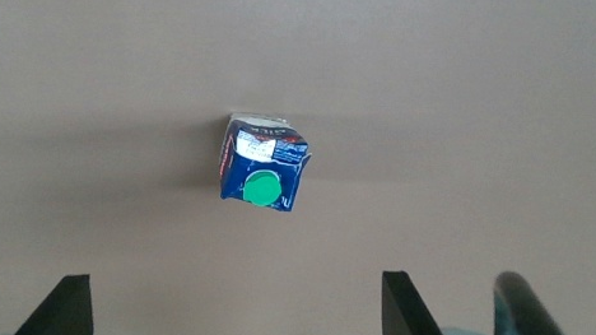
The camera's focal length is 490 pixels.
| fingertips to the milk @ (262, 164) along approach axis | 10.8 in |
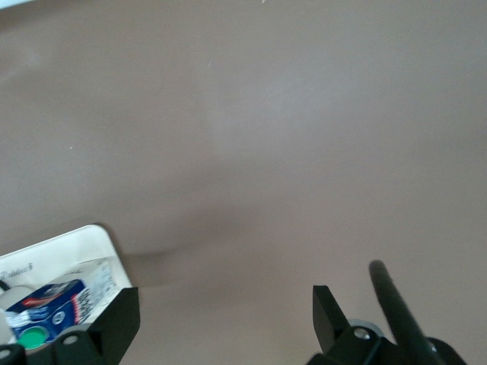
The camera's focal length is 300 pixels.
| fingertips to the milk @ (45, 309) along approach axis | 10.1 in |
